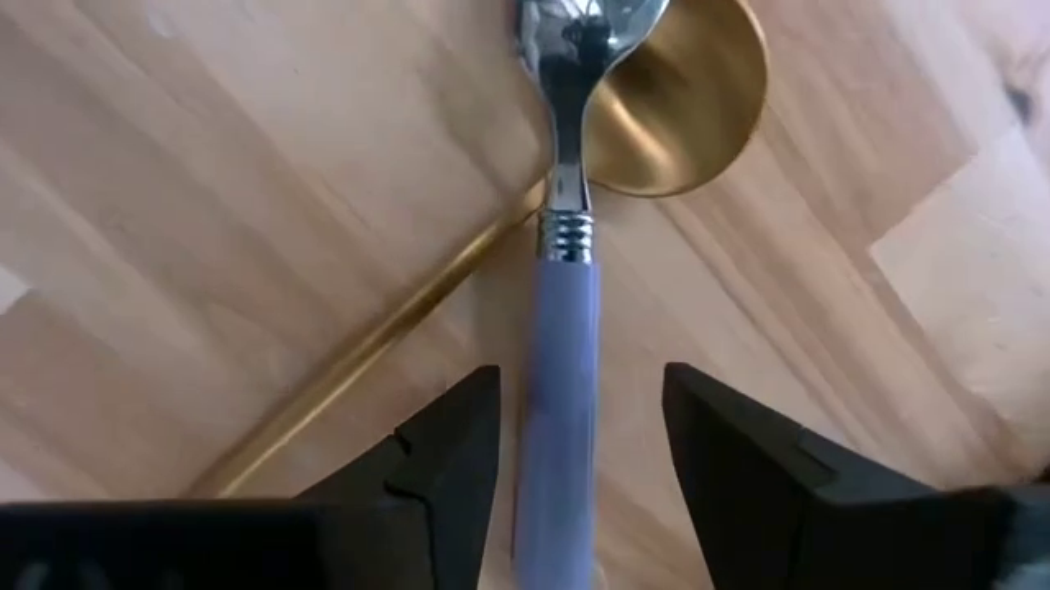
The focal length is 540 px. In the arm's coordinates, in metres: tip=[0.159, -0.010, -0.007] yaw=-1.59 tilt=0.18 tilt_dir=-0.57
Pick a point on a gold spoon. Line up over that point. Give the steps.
Gold spoon: at (680, 99)
Where the gripper would land: (584, 382)
Error right in the picture ≈ 0.020 m
Error up in the picture ≈ 0.057 m
Picture right, in the arm's axes = (cos(yaw), sin(yaw)) = (cos(-1.59), sin(-1.59)) = (-0.019, -1.000)
Picture up, in the arm's axes = (-sin(yaw), cos(yaw)) = (1.000, -0.019)
Move = error right × picture right + error up × picture up = 0.020 × (-0.019, -1.000) + 0.057 × (1.000, -0.019) = (0.057, -0.021) m
Target = tip + move = (0.159, -0.010) + (0.057, -0.021) = (0.216, -0.031) m
Distance to move = √(0.057² + (-0.021)²) = 0.061 m
Already lined up (within 0.02 m)? 0.061 ≥ 0.02, so no
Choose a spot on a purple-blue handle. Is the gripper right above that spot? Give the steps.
Purple-blue handle: at (555, 467)
Where the gripper would land: (584, 382)
Error right in the picture ≈ -0.006 m
Error up in the picture ≈ -0.019 m
Picture right, in the arm's axes = (cos(yaw), sin(yaw)) = (cos(-1.59), sin(-1.59)) = (-0.019, -1.000)
Picture up, in the arm's axes = (-sin(yaw), cos(yaw)) = (1.000, -0.019)
Move = error right × picture right + error up × picture up = -0.006 × (-0.019, -1.000) + (-0.019) × (1.000, -0.019) = (-0.019, 0.006) m
Target = tip + move = (0.159, -0.010) + (-0.019, 0.006) = (0.140, -0.004) m
Distance to move = √((-0.019)² + 0.006²) = 0.01992 m
Lined up (within 0.02 m)? 0.01992 < 0.02, so yes
